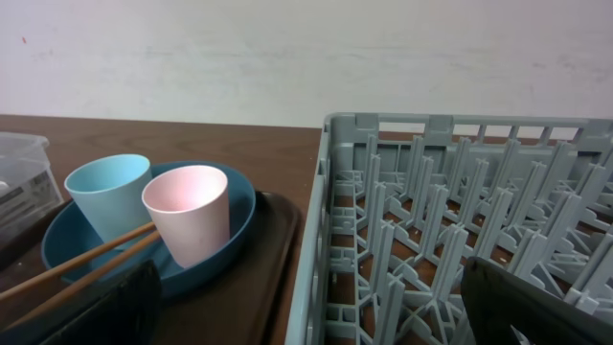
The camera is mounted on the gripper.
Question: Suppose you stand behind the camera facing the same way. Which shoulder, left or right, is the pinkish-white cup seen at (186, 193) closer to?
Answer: Left

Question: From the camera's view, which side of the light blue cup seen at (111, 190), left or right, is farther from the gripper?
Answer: Left

